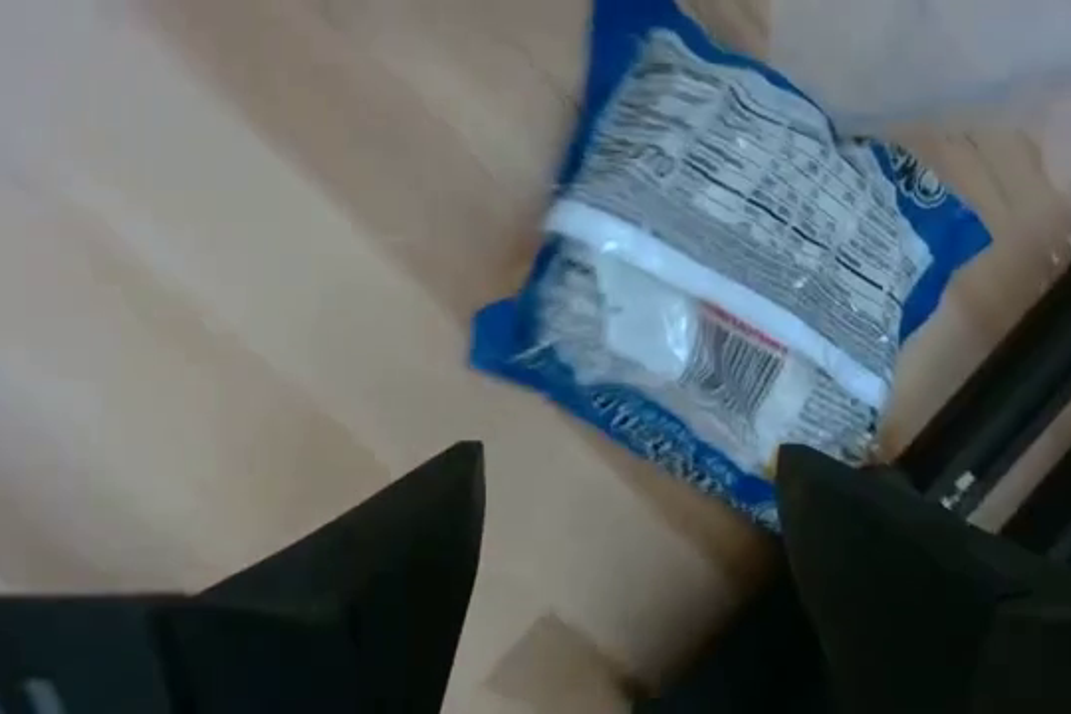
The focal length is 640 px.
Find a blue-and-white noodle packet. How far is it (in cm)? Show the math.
Pixel: (760, 240)
Opposite edges: (617, 439), (804, 98)
Apparent size = sqrt((804 - 617)**2 + (439 - 98)**2) = 389 px
Physical size ~ 10.2 cm
Distance = focal length * physical size / apparent size = 640 * 10.2 / 389 = 16.8 cm
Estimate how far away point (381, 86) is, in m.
0.164
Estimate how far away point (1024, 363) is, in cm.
21.6
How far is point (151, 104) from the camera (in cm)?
15.1
